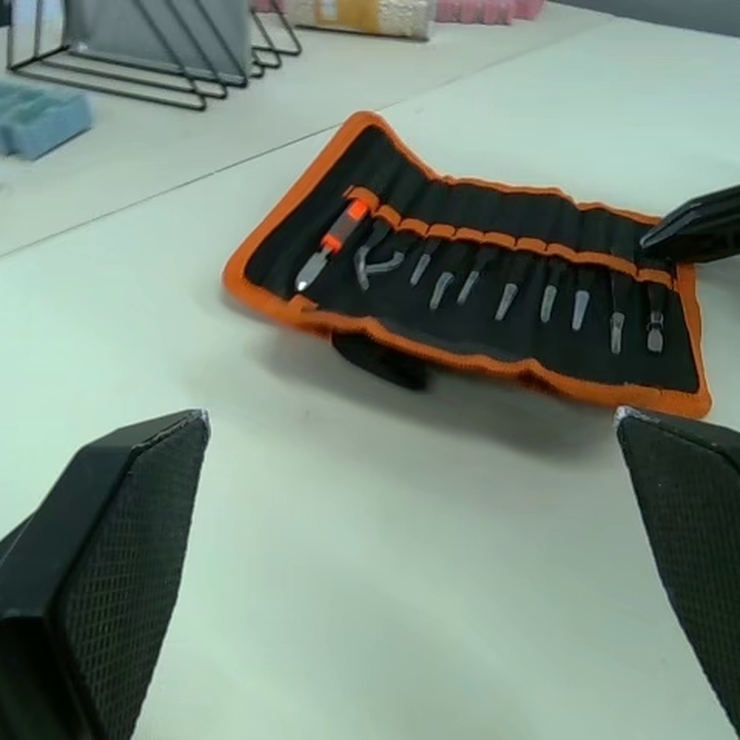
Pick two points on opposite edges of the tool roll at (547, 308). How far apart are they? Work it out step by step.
Actual span ≈ 20.7 cm
Edges: (276, 208), (701, 365)
Apparent span = sqrt((701 - 276)^2 + (365 - 208)^2) = 453 px
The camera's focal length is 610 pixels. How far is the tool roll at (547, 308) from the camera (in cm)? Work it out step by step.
Depth = focal length * actual span / apparent span = 610 * 20.7 / 453 = 27.9 cm
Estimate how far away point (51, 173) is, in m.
0.386
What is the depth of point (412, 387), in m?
0.242
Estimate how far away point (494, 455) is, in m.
0.221
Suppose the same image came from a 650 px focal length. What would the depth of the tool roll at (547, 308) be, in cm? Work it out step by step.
Depth = focal length * actual span / apparent span = 650 * 20.7 / 453 = 29.7 cm
